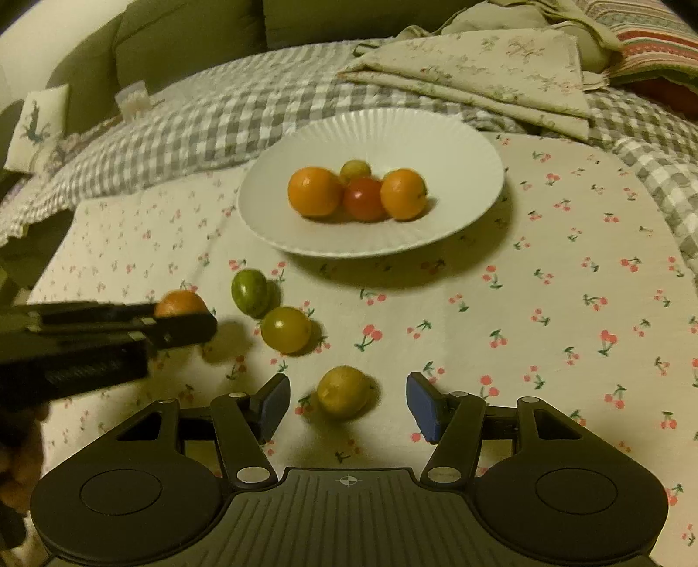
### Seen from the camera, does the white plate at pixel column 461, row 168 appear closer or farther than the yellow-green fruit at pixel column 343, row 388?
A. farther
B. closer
A. farther

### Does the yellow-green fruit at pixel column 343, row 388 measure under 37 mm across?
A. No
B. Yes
B. Yes

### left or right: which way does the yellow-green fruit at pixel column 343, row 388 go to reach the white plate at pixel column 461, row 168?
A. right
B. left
A. right

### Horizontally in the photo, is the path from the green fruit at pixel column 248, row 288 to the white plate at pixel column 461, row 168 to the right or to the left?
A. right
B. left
A. right

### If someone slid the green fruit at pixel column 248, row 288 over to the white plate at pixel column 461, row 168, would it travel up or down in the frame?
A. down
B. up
B. up

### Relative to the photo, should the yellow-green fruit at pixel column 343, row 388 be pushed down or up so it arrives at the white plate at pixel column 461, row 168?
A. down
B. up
B. up

